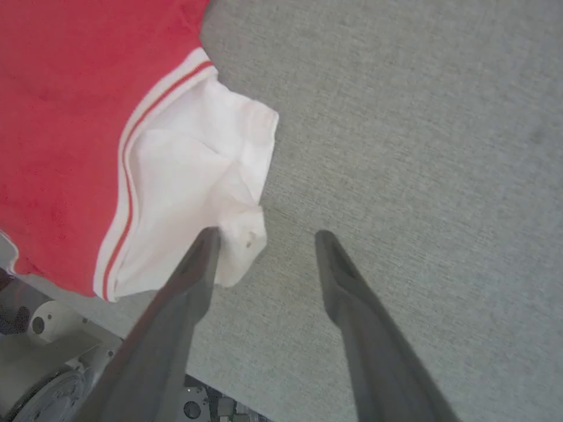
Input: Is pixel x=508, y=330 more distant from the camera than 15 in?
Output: No.
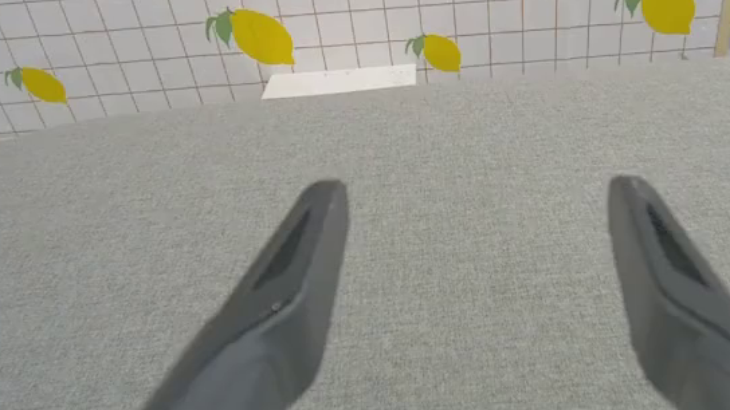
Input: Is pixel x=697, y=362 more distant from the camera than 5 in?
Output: No.
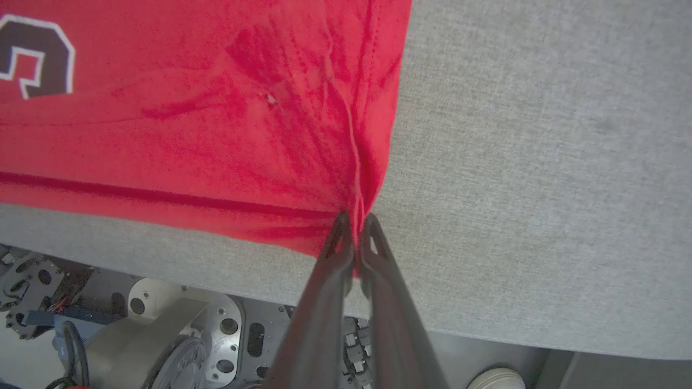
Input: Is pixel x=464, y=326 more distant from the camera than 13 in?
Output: No.
